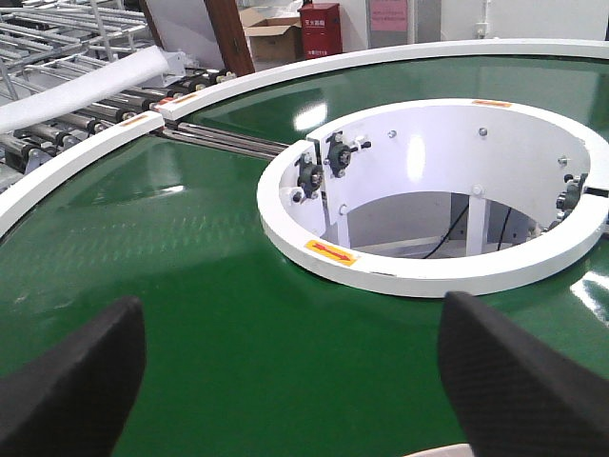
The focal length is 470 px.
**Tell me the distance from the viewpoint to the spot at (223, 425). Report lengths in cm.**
49.0 cm.

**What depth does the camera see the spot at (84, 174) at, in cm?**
109.3 cm.

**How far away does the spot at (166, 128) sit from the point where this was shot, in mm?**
1290 mm.

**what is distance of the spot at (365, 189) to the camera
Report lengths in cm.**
113.4 cm.

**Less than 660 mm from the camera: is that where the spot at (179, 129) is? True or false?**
False.

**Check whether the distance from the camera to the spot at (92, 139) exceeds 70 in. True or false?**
False.

